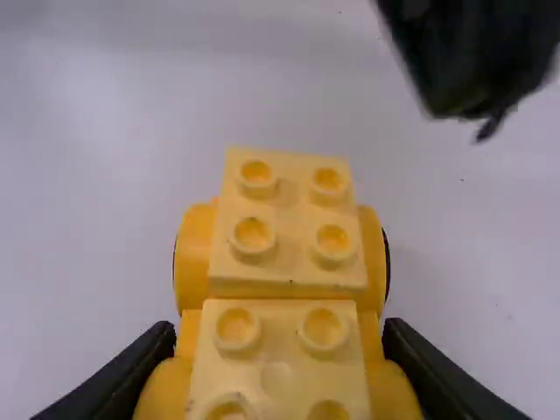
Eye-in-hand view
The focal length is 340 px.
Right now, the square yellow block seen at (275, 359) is 0.03 m from the gripper tips.
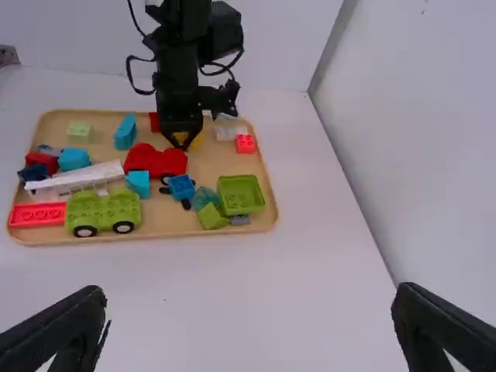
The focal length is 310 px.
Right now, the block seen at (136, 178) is 0.40 m from the gripper tips.
